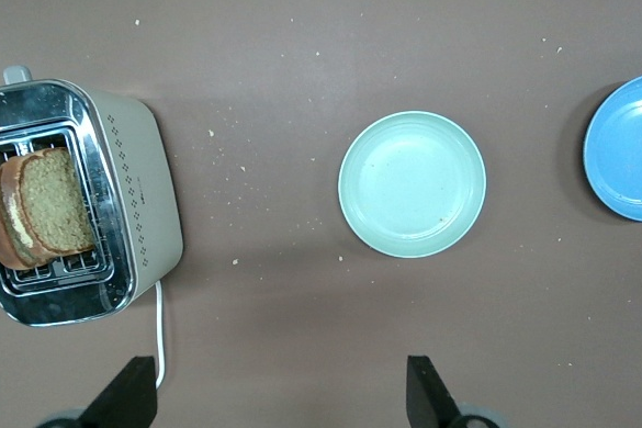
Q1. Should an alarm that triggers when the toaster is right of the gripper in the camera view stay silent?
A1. Yes

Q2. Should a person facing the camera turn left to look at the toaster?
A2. No

